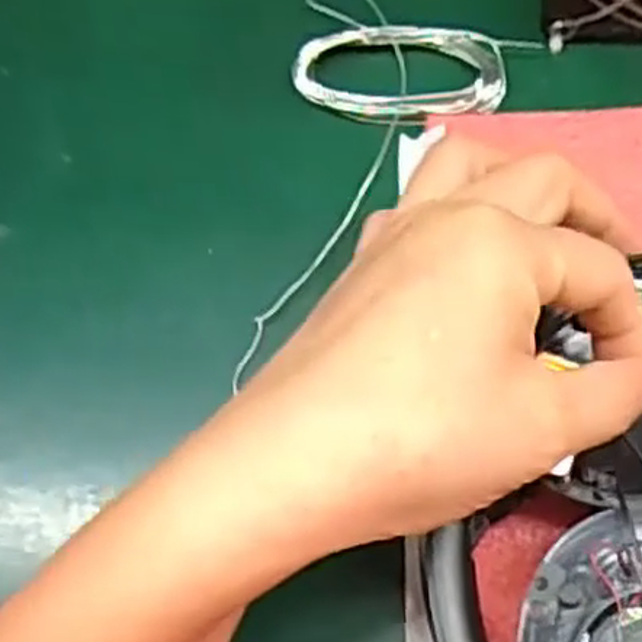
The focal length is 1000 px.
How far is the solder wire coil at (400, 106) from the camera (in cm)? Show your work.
Edges: (291, 74), (506, 74)
Physical size: about 7.2 cm
Size in the image = 506 - 291 = 215 px
Depth = focal length * physical size / size in the image = 1000 * 7.2 / 215 = 33.5 cm
